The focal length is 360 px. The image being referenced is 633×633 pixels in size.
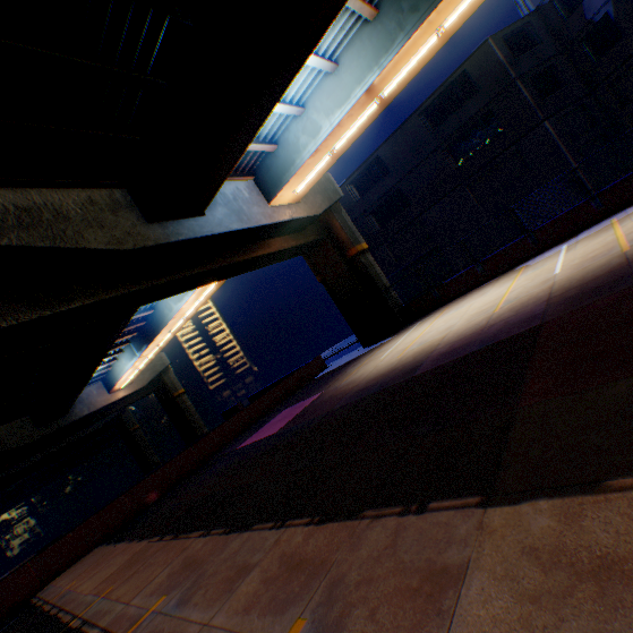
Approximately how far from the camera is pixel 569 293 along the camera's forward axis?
7144 mm

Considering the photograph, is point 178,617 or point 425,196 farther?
point 425,196

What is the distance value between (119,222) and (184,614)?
948 centimetres

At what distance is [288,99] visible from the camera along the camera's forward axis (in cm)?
1208

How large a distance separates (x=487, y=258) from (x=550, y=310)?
9.43 metres

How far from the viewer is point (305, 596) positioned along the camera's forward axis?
11.2ft

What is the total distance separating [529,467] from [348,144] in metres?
13.6

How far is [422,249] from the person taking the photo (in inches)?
1096

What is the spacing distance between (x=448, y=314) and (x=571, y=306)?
746 cm

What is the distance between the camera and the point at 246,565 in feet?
15.5

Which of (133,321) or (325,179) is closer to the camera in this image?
(325,179)

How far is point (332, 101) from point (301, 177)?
306 centimetres

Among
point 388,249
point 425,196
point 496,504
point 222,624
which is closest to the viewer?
point 496,504

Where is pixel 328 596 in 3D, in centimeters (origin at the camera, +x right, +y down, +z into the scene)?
(12, 248, 322)

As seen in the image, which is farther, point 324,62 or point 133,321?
point 133,321

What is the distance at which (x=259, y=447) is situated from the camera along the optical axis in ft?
38.2

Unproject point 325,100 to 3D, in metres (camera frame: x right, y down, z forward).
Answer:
(0.32, -7.29, 12.16)

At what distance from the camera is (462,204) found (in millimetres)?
25137

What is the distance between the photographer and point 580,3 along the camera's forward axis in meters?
19.5

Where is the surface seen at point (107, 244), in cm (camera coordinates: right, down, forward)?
(-560, -196, 987)

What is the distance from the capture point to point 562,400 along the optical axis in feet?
12.6

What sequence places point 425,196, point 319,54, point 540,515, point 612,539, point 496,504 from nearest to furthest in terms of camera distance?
point 612,539, point 540,515, point 496,504, point 319,54, point 425,196

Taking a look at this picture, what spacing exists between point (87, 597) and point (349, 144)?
15.4 meters
